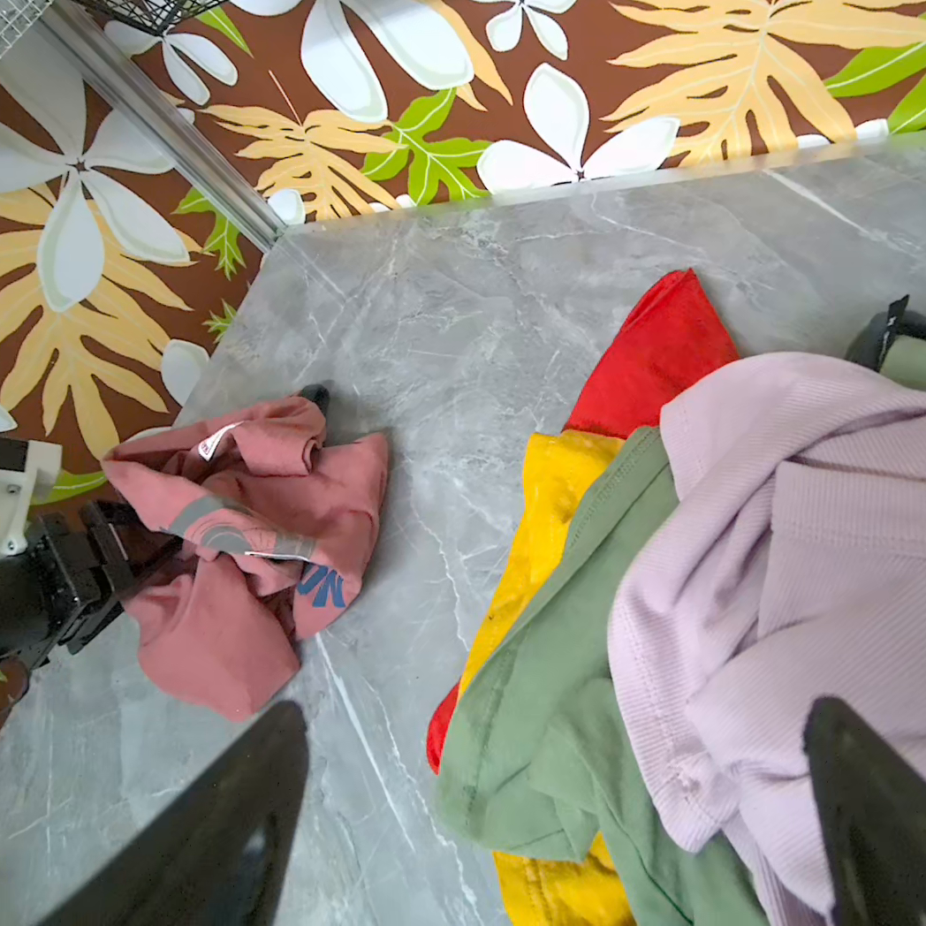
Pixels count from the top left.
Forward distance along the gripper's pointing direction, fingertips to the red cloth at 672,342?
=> 32.3 centimetres
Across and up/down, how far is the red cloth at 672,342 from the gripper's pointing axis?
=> 8.9 centimetres right, 7.0 centimetres down
